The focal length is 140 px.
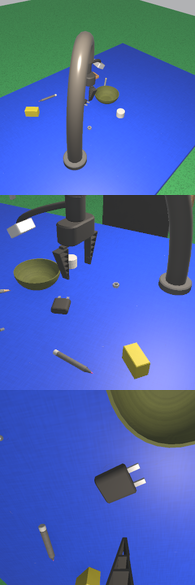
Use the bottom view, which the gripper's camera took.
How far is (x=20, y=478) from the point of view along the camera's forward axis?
210mm

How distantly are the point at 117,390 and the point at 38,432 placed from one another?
3.95 inches

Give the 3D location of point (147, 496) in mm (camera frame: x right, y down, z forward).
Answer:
(74, 13, 206)

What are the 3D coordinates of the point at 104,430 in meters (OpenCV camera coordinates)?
(0.009, -0.064, 0.170)

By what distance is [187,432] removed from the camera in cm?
13.6

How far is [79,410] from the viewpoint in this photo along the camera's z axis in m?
0.163

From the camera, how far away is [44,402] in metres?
0.163

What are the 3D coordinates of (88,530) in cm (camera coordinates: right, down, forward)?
(-1.4, 7.6, 24.9)

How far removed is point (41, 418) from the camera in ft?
0.559

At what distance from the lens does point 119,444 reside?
0.575 ft

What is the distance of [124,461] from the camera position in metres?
0.185

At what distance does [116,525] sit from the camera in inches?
9.36

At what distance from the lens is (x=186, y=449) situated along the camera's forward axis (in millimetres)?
170
